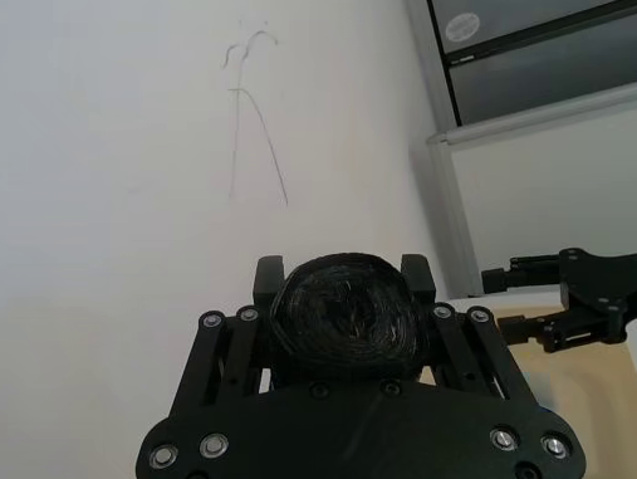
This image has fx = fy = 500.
The camera depth at the garbage bag seen at (342, 323) is 14.4 centimeters.
Of the two, the spot at pixel (79, 244) and the spot at pixel (1, 194), the farther is the spot at pixel (79, 244).
Out of the spot at pixel (259, 210) and the spot at pixel (165, 255), closest to the camera is the spot at pixel (165, 255).
When the spot at pixel (268, 113) and the spot at pixel (548, 224) are compared by camera distance, the farther is the spot at pixel (548, 224).
